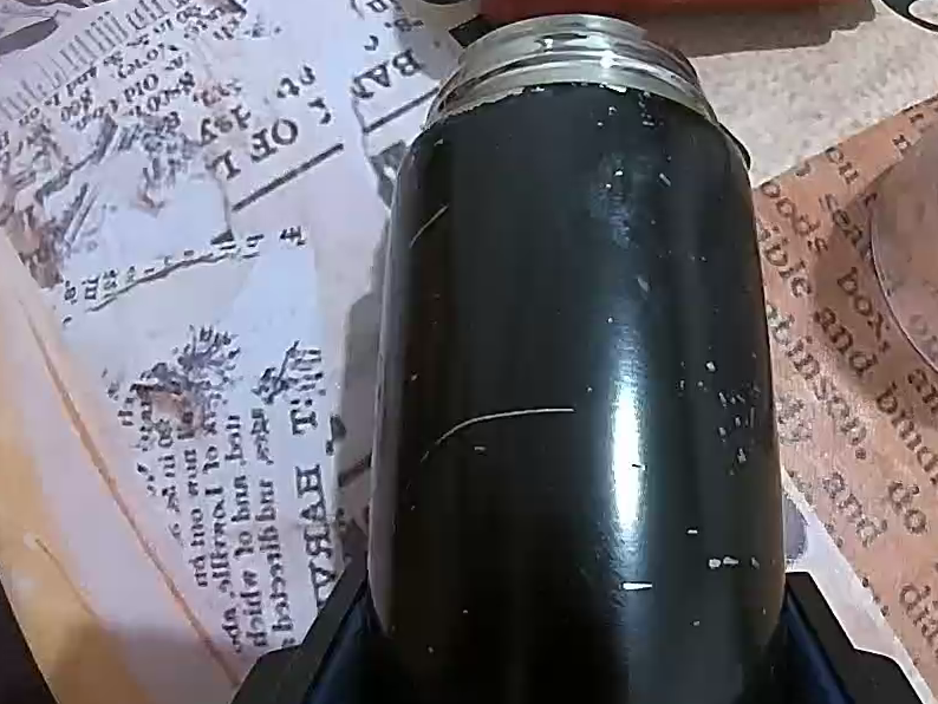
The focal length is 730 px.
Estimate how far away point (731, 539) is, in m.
0.088
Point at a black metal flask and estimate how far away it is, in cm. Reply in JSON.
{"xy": [574, 554], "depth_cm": 8.2}
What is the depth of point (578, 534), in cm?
8.2
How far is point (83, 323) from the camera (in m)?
0.151
